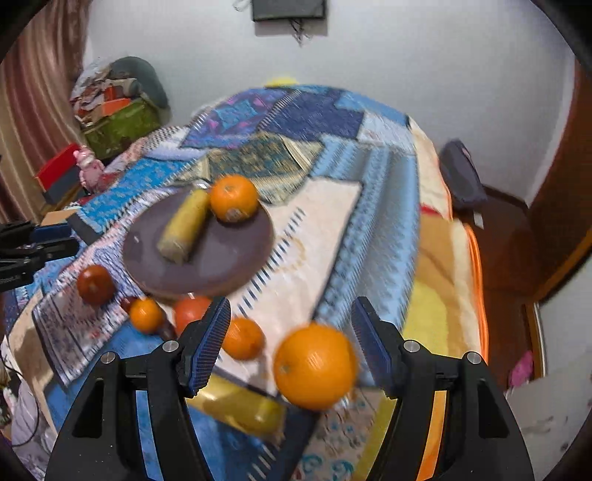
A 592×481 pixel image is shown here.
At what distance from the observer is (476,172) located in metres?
1.032

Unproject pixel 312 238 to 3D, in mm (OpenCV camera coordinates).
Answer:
(28, -8, 265)

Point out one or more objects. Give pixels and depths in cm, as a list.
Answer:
- plate [221,259]: 24.8 cm
- large orange [315,366]: 13.2 cm

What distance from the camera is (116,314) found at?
0.189 metres

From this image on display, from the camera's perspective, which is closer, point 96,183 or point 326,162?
point 326,162

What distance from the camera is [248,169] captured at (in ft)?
1.192

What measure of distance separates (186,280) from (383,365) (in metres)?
0.215

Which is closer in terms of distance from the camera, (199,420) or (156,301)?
(199,420)

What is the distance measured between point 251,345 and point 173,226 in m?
0.156

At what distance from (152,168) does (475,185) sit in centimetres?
155.5

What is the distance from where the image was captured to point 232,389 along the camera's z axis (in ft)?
0.476

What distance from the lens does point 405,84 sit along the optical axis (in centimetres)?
94.8

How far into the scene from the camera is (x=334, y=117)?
0.457 m

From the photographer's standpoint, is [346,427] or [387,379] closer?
[387,379]

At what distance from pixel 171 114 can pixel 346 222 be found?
1.724 metres

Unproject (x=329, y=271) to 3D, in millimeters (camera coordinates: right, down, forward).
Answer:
(42, 27, 233)

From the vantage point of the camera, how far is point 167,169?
17.26 inches

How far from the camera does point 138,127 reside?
1171 millimetres
